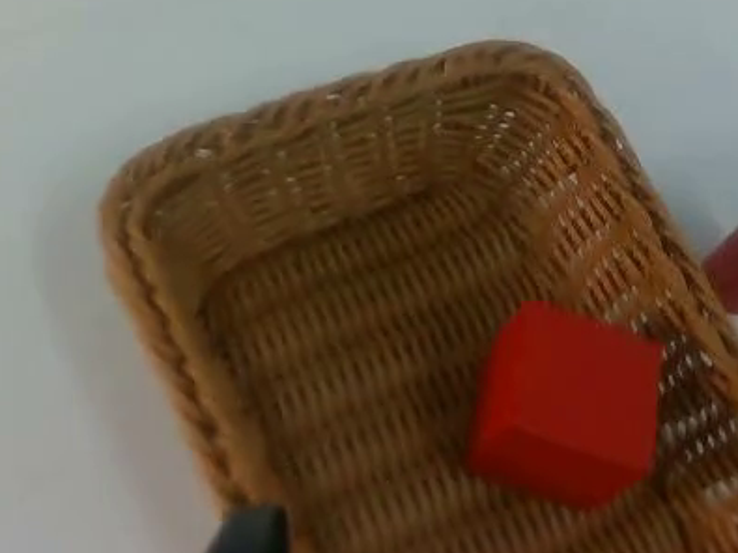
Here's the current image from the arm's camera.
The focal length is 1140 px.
How far back from the lens is the spot at pixel (x=230, y=445) in centimeters?
35.4
Camera-to-spot at pixel (x=454, y=40) range in centimeters?
52.2
Let me know the depth of the spot at pixel (x=335, y=51). Use centimeters.
50.7
Relative to the camera, is the spot at pixel (x=139, y=75) nearer than the spot at pixel (x=441, y=520)? Reply YES or NO.
NO.
Let me know the depth of the spot at pixel (x=415, y=241). Use centimeters.
45.7
Report the point-to-point distance between the spot at pixel (x=258, y=397) and the spot at pixel (x=335, y=51). Use centimeters.
17.3
